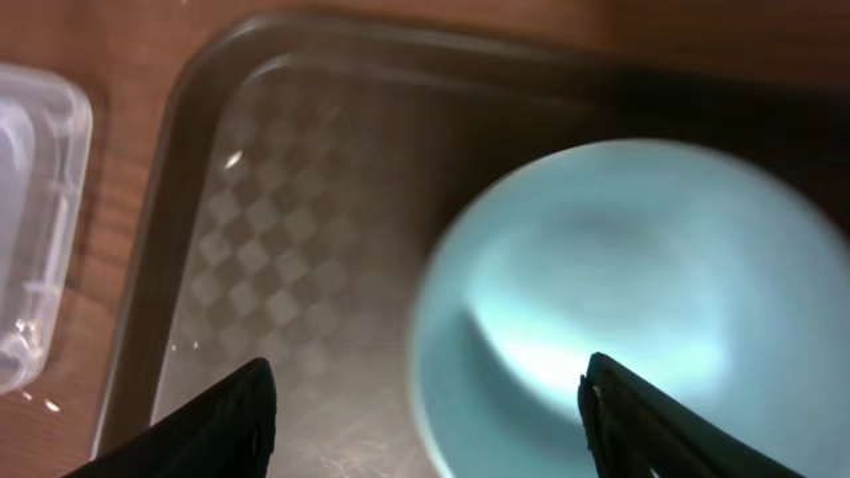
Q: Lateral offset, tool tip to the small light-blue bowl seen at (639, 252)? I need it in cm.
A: right 8.3 cm
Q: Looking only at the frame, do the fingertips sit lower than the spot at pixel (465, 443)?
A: no
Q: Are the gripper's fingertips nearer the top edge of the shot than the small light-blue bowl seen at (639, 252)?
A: no
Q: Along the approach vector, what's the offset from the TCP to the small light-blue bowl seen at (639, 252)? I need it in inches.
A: roughly 2.9 in
